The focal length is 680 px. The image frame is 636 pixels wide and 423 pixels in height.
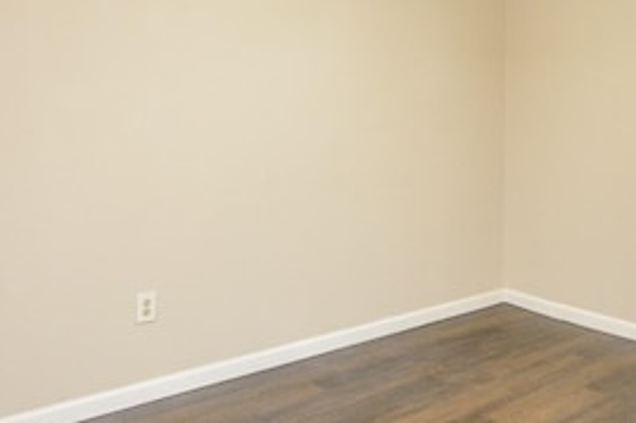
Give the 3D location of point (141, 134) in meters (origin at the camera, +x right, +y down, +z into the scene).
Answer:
(-0.75, -0.36, 3.17)

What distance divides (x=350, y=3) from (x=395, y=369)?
1.93 m

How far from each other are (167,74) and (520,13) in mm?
2315

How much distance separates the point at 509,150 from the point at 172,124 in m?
2.24

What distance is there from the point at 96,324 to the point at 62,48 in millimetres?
1161

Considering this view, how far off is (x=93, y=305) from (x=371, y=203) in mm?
1477

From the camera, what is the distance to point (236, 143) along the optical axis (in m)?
3.42

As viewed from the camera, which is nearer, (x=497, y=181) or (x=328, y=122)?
(x=328, y=122)

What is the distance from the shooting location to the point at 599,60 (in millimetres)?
3702

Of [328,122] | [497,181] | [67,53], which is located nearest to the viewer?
[67,53]

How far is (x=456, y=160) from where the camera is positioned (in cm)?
421

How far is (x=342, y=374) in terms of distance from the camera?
3.52 m

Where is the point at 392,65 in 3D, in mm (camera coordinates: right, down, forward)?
(439, -855, 3851)

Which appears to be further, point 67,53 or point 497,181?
point 497,181

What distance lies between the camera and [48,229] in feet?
9.99

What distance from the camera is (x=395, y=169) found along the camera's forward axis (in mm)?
3959

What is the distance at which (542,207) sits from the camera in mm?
4198

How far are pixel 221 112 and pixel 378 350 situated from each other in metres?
1.52

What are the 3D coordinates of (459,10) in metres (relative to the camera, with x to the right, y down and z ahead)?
(0.89, -1.27, 4.06)

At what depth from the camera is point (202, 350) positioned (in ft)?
11.4

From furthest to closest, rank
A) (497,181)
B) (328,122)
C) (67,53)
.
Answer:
(497,181), (328,122), (67,53)

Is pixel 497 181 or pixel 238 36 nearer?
pixel 238 36

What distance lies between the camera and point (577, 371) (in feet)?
10.9
